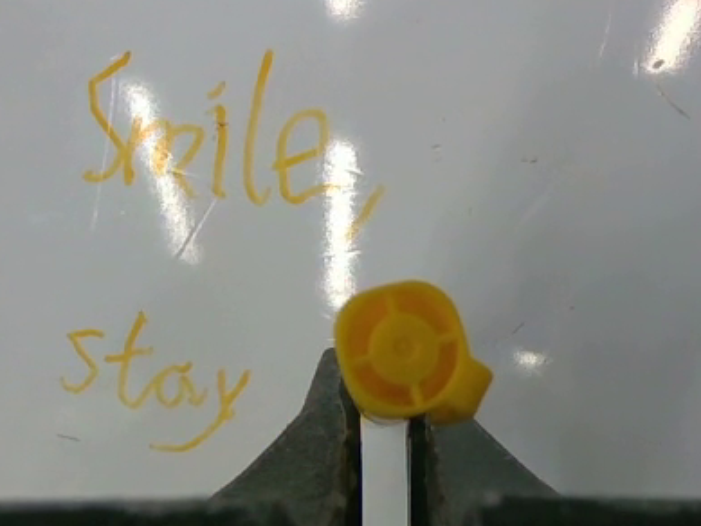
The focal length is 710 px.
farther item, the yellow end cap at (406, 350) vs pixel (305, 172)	Pixel (305, 172)
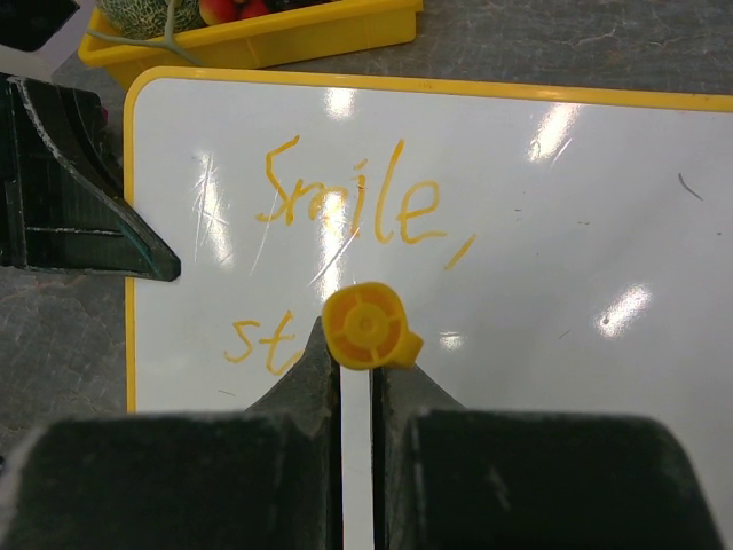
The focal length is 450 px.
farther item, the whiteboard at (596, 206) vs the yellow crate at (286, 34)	The yellow crate
